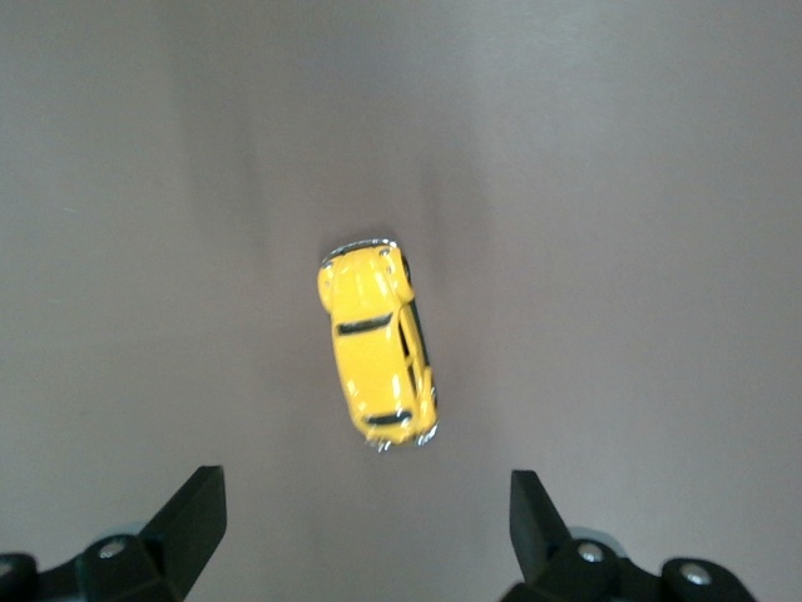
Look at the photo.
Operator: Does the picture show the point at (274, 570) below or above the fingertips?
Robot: Below
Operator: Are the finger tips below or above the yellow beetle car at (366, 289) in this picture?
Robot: Below
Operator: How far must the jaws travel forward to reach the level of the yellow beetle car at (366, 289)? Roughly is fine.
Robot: Roughly 8cm
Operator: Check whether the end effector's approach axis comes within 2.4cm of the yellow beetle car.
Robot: Nope
